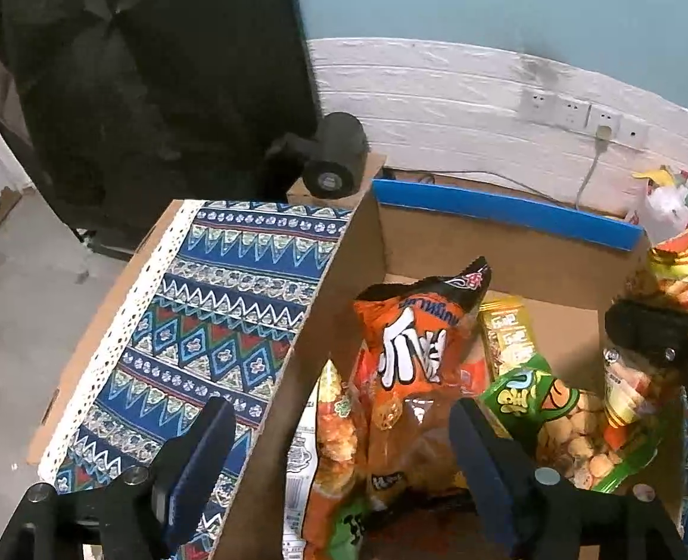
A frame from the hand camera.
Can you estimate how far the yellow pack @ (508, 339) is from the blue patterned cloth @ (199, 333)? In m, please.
0.290 m
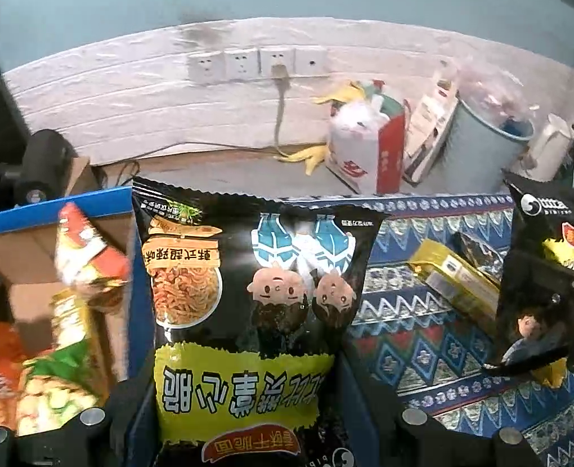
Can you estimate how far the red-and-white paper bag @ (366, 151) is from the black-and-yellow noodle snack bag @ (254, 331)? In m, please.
0.704 m
